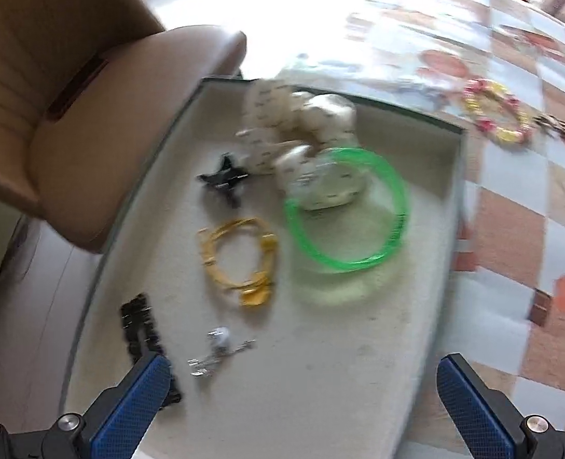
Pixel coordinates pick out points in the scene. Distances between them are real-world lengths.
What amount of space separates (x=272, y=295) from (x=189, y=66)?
0.477 meters

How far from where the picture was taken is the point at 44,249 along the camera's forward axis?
0.970 meters

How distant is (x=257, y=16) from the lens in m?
1.252

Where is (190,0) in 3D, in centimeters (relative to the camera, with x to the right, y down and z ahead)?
(-54.4, -133.8, 145.2)

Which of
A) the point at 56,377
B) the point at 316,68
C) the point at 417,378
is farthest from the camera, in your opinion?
the point at 56,377

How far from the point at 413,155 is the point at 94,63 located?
70.5 centimetres

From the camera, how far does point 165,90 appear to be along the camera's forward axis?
482mm

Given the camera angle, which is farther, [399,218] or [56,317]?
[56,317]

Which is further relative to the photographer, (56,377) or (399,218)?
(56,377)

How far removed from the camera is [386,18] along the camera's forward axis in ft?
0.987

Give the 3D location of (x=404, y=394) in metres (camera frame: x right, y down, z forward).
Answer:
(0.074, 0.099, 0.165)

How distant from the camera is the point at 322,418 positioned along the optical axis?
16.9 cm

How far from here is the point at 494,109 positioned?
0.238m

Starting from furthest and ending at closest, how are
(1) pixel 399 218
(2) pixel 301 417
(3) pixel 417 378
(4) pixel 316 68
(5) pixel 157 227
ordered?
1. (4) pixel 316 68
2. (5) pixel 157 227
3. (1) pixel 399 218
4. (2) pixel 301 417
5. (3) pixel 417 378

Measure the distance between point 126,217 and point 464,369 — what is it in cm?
21.7

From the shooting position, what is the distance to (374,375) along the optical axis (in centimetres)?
17.4

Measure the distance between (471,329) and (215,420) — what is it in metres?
0.179

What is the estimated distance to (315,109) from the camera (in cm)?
20.2

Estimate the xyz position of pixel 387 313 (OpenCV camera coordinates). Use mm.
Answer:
(65, 51, 187)

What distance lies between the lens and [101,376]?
19.5cm

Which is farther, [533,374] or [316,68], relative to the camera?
[316,68]

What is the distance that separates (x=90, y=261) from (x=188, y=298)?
90.4cm

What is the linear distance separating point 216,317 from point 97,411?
133 mm
